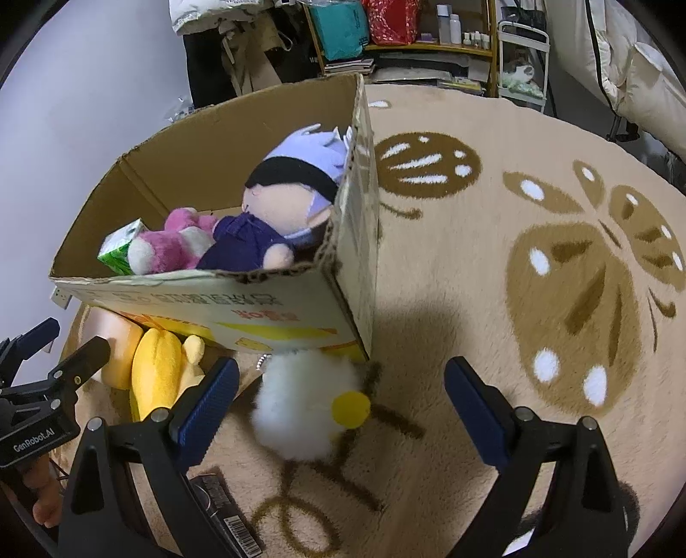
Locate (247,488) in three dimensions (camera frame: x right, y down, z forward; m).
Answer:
(-0.060, 0.129, 0.123)

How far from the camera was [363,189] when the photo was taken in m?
0.104

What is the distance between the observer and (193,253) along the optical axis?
0.140 metres

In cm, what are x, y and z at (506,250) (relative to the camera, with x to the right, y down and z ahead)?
(12.2, -2.5, 16.8)

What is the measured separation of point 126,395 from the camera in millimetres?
148

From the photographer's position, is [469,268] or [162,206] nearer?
[469,268]

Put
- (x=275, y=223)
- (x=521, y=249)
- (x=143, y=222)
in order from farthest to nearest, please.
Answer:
(x=143, y=222) → (x=521, y=249) → (x=275, y=223)

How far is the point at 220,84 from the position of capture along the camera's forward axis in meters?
0.713

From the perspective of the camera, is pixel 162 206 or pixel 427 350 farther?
pixel 162 206

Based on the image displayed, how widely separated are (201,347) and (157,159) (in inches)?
7.18

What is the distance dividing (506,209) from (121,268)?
1.042 ft

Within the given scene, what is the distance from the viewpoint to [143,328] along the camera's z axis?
155 millimetres

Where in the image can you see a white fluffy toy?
(308, 404)

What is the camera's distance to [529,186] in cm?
19.4

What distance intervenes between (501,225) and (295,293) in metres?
0.182

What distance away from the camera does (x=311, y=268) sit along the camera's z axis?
0.062 meters

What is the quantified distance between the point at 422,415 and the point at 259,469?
106 millimetres

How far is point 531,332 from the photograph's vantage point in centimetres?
13.8
